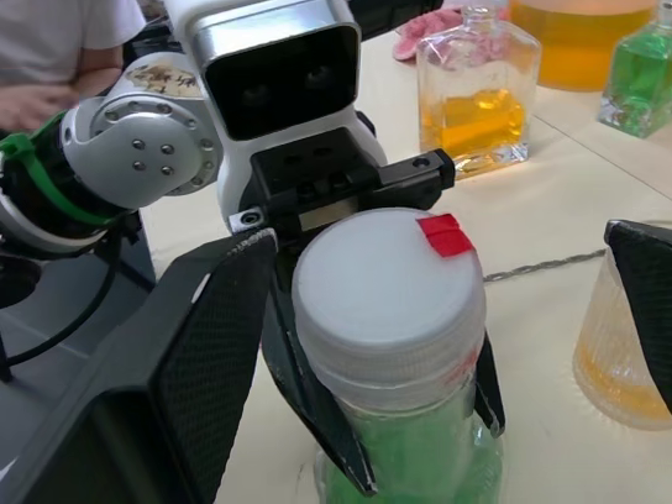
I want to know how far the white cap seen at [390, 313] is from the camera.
The camera is 9.6 centimetres from the white cap seen at [390, 313].
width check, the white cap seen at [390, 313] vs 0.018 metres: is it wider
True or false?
true
